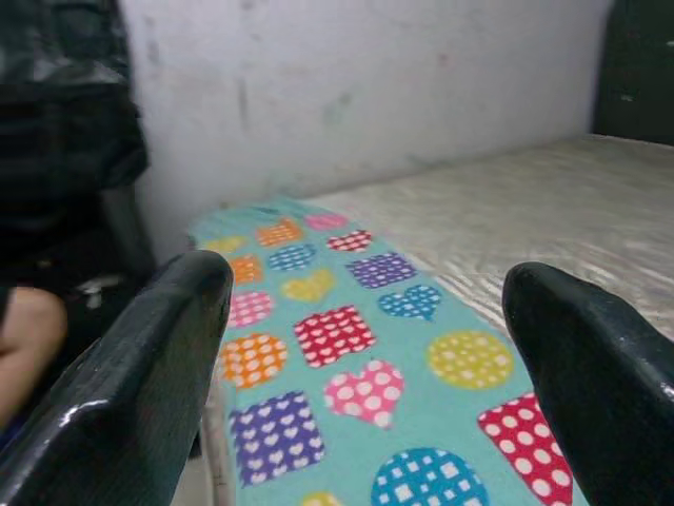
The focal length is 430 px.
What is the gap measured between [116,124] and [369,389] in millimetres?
749

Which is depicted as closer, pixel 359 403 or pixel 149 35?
pixel 359 403

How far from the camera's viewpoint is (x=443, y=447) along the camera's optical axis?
0.517 metres

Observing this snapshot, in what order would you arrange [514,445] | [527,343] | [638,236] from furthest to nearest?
[638,236]
[514,445]
[527,343]

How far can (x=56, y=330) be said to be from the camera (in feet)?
2.501

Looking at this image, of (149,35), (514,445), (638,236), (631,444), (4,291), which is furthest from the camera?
(149,35)

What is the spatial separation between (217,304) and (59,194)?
3.181 ft

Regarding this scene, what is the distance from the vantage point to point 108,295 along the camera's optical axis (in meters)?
1.014

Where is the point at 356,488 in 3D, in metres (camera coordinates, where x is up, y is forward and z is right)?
(-0.267, 0.481, 0.015)

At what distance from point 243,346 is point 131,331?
70.2 cm

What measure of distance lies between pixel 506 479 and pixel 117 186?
0.891 metres

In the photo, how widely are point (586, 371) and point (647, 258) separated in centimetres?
95.9

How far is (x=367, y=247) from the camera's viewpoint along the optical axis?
104.0 cm

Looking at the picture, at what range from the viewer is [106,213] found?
3.070 ft

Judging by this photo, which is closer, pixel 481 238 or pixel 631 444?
pixel 631 444

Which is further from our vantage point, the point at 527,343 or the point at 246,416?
the point at 246,416

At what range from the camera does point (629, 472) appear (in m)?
0.063

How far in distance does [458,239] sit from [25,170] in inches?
36.59

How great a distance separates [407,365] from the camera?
65.3 cm

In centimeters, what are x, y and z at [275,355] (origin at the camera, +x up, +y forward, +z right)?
(-17.4, 71.0, -11.1)

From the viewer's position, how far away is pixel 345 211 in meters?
1.286

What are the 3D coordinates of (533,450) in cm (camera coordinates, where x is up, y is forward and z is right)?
(-23.3, 50.0, 22.1)

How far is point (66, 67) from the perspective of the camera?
1082 millimetres
